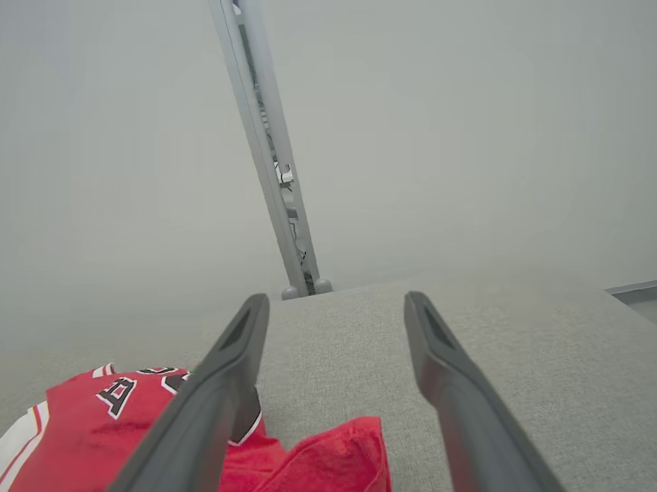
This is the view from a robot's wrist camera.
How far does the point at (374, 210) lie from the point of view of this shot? 0.710 m
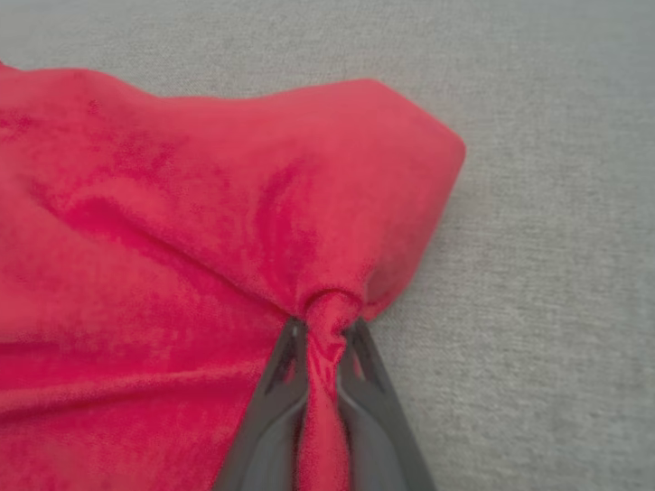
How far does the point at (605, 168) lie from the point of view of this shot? 0.129 m
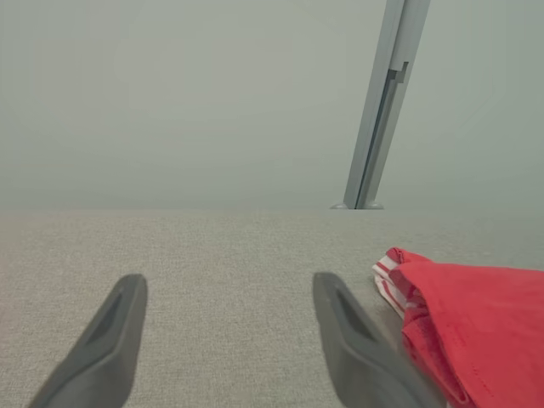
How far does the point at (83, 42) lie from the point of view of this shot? 0.626 m
